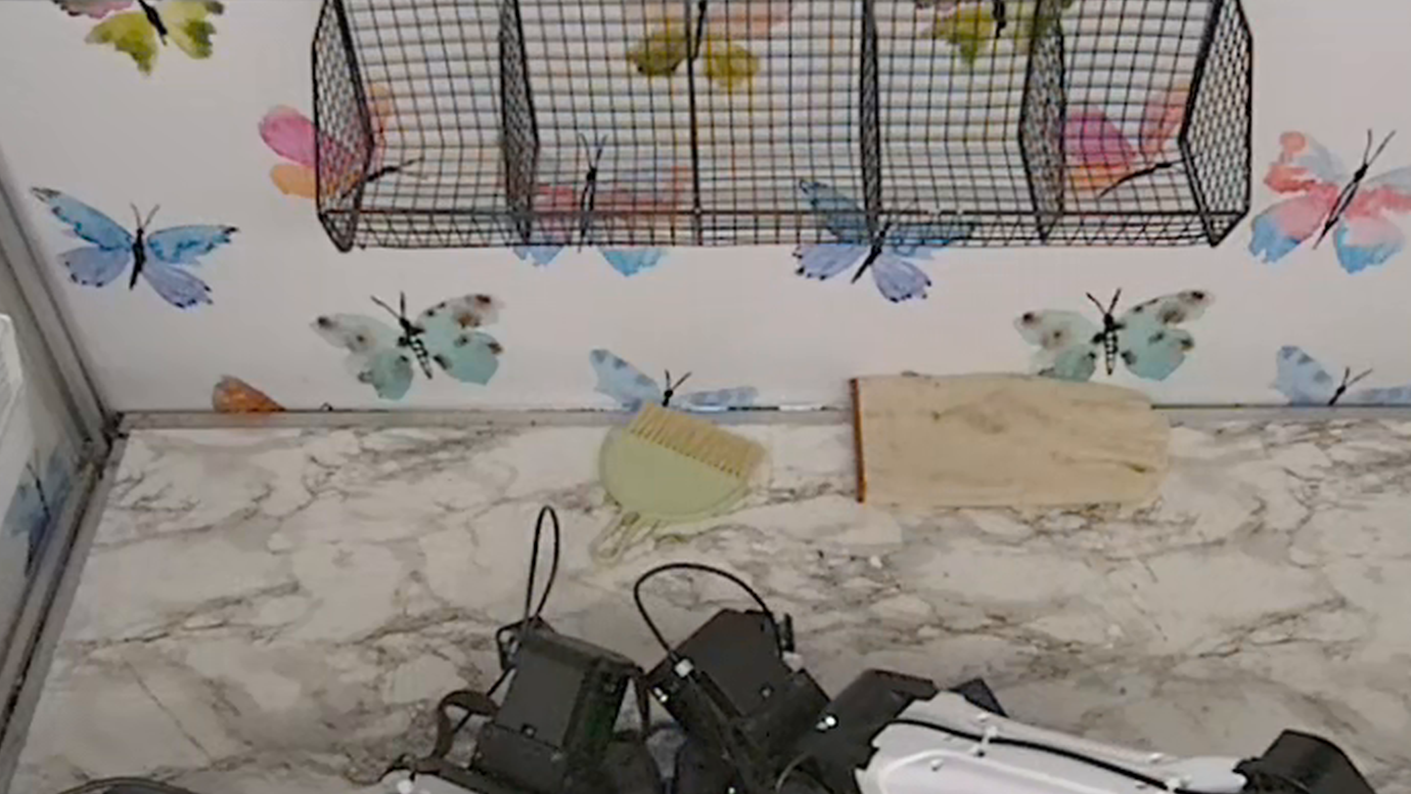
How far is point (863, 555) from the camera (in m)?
1.15
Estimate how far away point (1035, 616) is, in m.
1.11
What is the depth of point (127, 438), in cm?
123.7
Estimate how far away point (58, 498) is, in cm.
124.5
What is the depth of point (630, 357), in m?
1.23
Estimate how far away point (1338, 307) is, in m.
1.19
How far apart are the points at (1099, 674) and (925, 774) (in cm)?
43.6
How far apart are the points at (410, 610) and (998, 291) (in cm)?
50.8
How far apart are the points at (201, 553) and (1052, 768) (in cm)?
75.2
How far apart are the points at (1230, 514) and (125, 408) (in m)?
0.89
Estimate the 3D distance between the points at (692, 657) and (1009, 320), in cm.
55.3
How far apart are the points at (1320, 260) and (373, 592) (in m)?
0.75
